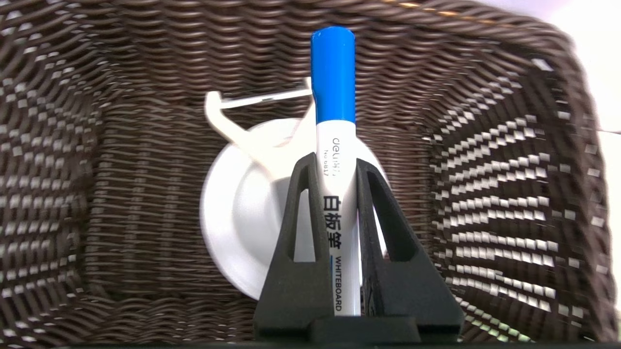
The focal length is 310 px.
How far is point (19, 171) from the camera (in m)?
0.148
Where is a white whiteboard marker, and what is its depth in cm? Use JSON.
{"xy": [333, 77], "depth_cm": 14.6}
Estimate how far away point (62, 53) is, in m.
0.161
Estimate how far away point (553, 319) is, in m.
0.153
